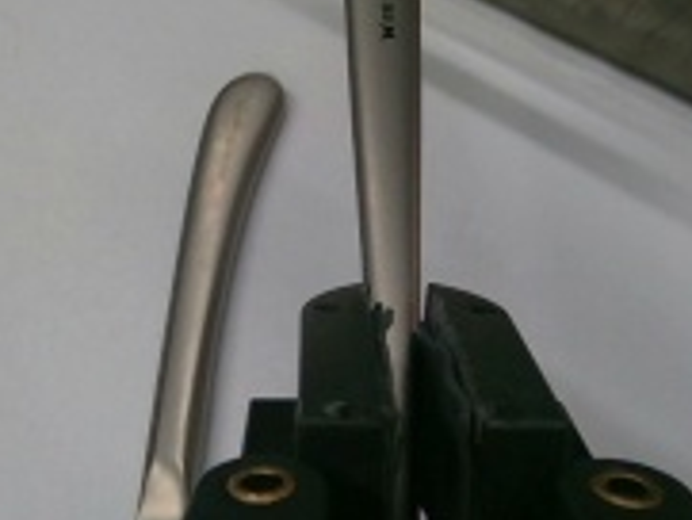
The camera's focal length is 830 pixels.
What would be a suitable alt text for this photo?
A gripper holds a slim metal utensil upright while another metal piece lies beside it on a pale surface.
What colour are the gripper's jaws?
Black
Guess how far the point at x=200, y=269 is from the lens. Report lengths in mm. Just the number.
191
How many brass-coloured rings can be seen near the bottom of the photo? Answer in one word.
Two
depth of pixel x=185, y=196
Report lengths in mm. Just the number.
204
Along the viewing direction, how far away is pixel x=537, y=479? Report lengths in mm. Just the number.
72
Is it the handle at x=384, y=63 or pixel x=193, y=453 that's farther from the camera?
pixel x=193, y=453
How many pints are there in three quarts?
There are six pints in three quarts.
